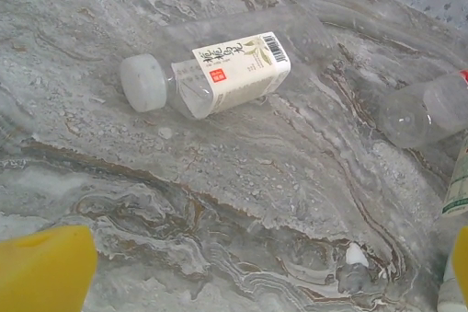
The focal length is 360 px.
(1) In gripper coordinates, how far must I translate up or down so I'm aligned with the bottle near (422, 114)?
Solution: down: 0.078 meters
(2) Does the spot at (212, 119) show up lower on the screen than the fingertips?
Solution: no
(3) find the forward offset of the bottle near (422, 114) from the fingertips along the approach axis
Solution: about 0.237 meters
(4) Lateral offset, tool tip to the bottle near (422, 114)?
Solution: right: 0.141 meters
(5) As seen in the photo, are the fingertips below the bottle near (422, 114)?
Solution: yes
